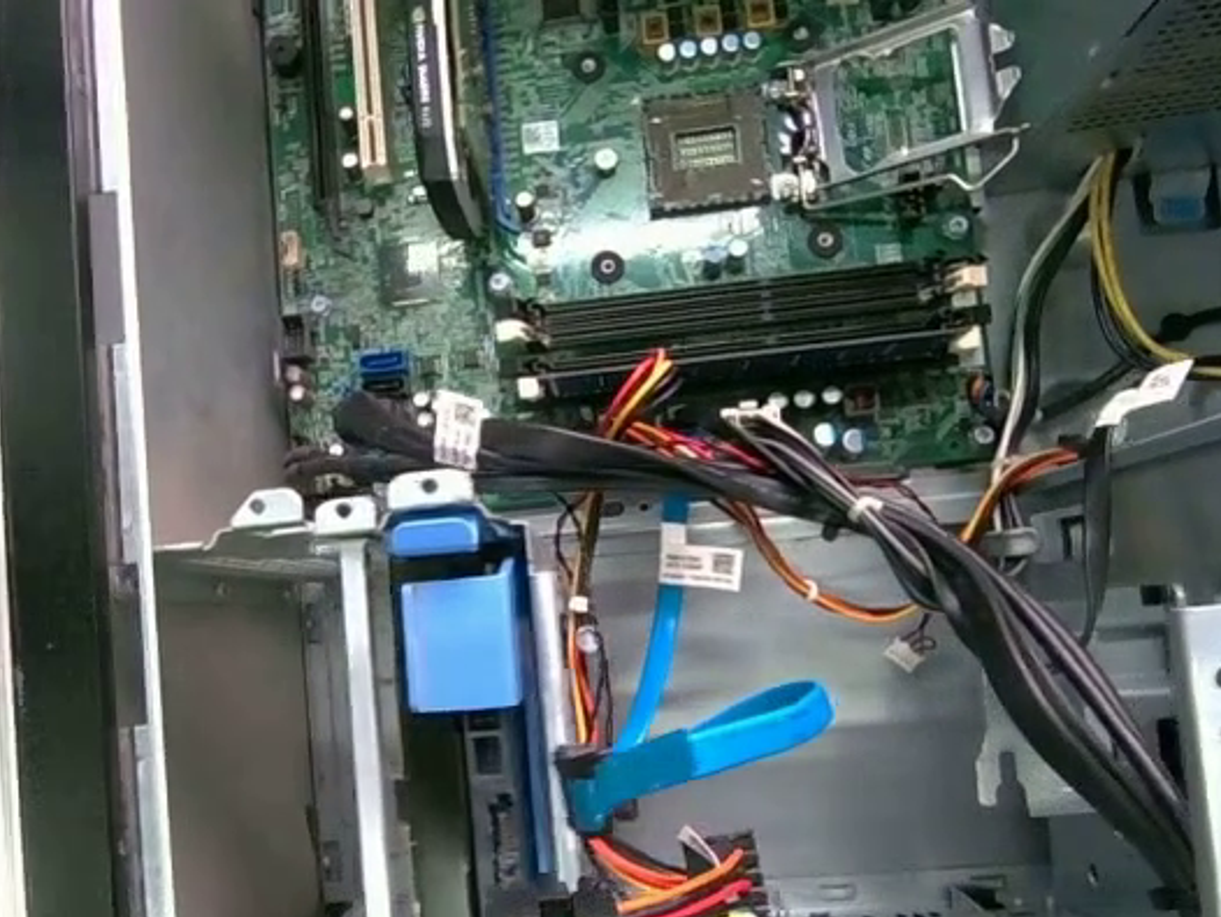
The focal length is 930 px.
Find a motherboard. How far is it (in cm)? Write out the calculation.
Position in the image: (535, 191)
Opposite edges: (279, 234), (978, 234)
Span in pixels = 978 − 279 = 699 px
Actual span ≈ 24.4 cm
Depth = focal length × actual span ÷ span in pixels = 930 × 24.4 ÷ 699 = 32.5 cm
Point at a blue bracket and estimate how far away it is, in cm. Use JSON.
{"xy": [767, 725], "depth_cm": 20.4}
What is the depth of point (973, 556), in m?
0.242
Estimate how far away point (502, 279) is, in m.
0.327
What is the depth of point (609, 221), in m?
0.326
